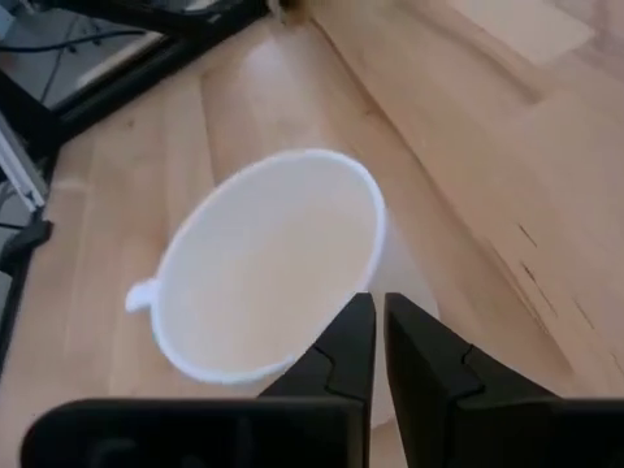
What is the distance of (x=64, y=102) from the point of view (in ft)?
1.761

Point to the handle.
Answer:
[139,298]

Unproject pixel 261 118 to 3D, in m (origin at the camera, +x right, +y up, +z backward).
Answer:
(-0.041, 0.097, -0.361)

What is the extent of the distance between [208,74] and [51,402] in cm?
33.6

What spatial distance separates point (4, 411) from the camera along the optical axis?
297mm

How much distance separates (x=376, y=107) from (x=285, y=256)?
0.542 feet

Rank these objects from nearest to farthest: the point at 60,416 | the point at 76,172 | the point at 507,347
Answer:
the point at 60,416
the point at 507,347
the point at 76,172

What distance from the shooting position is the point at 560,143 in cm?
21.4

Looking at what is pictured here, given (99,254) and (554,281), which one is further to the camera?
(99,254)

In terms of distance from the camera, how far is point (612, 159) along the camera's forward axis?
19.5cm

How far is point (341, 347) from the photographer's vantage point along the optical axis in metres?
0.073

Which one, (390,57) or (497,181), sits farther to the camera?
(390,57)

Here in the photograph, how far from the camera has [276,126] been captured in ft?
1.130

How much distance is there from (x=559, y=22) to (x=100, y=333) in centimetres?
37.2

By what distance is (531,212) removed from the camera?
0.200m

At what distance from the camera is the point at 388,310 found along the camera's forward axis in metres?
0.096

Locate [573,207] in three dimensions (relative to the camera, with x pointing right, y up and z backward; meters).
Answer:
(0.125, 0.013, -0.192)

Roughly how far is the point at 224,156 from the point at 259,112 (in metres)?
0.051
